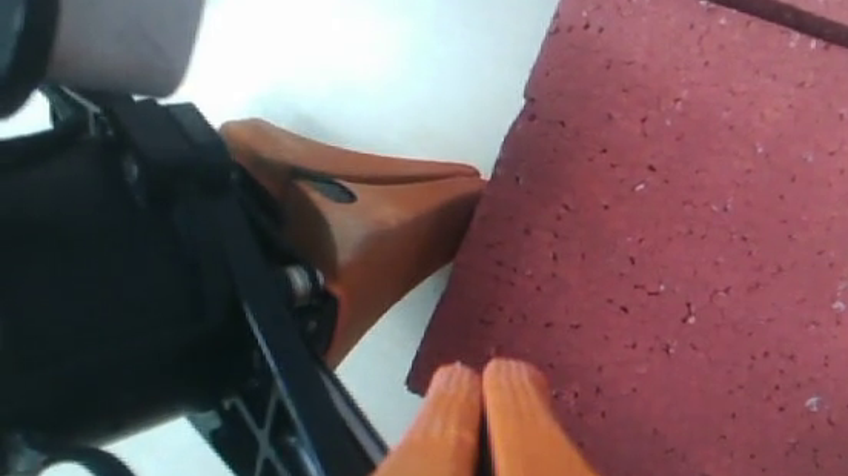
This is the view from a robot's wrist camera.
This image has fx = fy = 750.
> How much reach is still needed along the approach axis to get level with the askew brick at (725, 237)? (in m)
0.068
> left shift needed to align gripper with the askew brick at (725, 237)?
Nope
